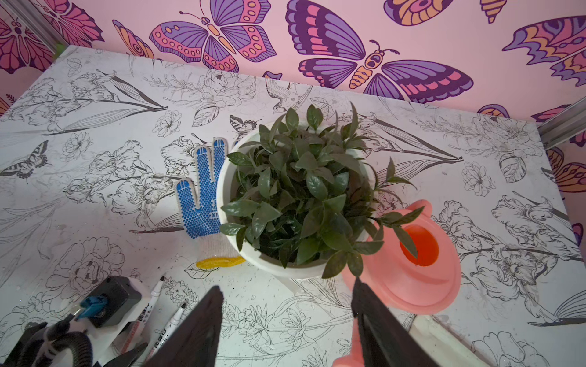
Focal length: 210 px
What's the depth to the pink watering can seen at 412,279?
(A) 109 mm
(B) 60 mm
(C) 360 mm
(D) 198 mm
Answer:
D
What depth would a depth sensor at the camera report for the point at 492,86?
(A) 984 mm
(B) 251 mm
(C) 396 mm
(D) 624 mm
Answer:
C
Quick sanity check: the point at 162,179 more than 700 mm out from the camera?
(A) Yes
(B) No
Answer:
B
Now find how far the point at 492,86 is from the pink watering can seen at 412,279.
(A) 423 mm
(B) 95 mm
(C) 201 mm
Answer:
A
